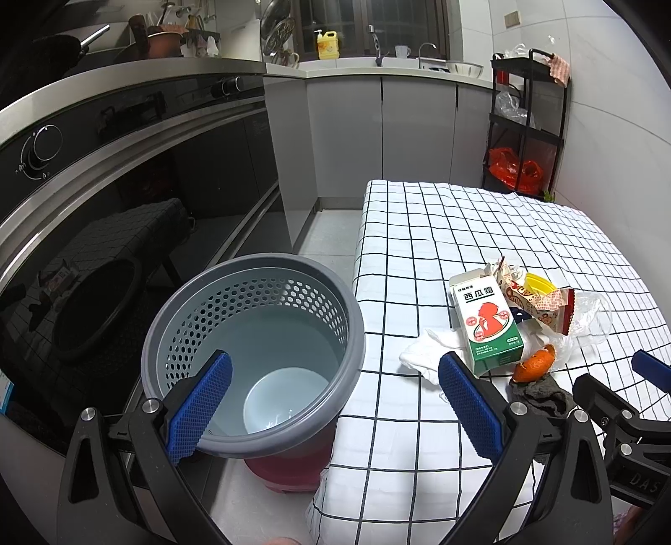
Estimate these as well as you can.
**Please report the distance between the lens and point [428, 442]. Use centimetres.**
~17.9 cm

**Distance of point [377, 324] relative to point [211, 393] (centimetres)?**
~21.5 cm

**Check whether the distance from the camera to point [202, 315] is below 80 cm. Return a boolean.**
true

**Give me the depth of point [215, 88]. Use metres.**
~0.386 m

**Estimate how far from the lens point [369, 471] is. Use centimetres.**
~16.6 cm

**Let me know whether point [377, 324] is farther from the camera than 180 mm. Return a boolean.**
true

